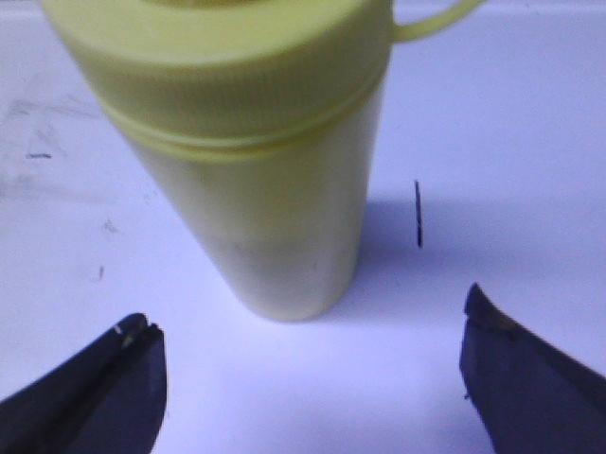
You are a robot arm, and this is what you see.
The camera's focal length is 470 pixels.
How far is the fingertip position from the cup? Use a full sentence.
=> The distance from the fingertips to the cup is 0.066 metres.
